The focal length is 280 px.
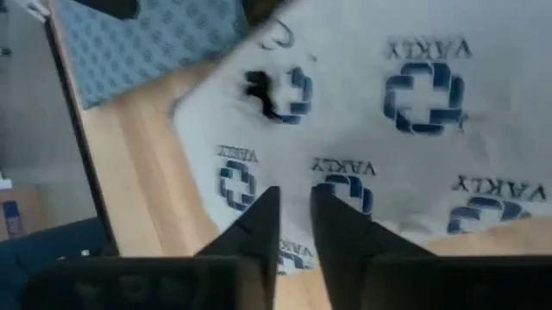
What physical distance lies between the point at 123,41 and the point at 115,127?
87 mm

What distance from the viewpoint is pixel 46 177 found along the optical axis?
7.172 ft

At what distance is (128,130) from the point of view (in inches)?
9.70

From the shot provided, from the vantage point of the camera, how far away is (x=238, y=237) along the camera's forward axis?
0.065 meters

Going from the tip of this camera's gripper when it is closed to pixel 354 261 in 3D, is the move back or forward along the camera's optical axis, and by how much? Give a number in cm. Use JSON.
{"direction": "back", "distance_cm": 4.5}

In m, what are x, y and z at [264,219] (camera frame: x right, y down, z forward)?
(-0.003, 0.017, 0.076)

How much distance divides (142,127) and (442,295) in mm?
243

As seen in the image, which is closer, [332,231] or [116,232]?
[332,231]

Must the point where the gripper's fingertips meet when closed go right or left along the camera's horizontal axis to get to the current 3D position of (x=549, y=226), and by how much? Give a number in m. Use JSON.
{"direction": "right", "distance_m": 0.095}

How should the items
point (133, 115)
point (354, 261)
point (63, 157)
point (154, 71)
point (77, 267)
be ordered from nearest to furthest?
point (77, 267) → point (354, 261) → point (154, 71) → point (133, 115) → point (63, 157)

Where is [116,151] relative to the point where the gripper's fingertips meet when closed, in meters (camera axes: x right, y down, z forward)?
(-0.157, -0.022, 0.150)

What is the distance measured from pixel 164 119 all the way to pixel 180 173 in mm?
45

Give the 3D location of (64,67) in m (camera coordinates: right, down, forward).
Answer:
(-0.227, -0.095, 0.299)

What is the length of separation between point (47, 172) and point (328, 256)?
2.745 meters

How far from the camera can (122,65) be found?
0.681 feet

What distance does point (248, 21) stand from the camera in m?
0.163

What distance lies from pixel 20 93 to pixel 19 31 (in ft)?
1.652

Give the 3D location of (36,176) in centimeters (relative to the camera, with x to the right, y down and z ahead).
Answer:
(-195.7, 17.7, 228.0)

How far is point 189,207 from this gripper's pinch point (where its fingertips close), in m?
0.129

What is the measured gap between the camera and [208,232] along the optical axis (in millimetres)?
203

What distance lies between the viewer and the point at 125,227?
0.849 ft

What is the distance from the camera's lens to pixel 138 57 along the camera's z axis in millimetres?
197

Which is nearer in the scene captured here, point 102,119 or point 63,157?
point 102,119

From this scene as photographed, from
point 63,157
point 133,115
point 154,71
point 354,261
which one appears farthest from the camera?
point 63,157

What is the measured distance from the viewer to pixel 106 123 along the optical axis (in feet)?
0.867

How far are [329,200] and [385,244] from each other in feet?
0.098

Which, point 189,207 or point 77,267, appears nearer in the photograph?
point 77,267
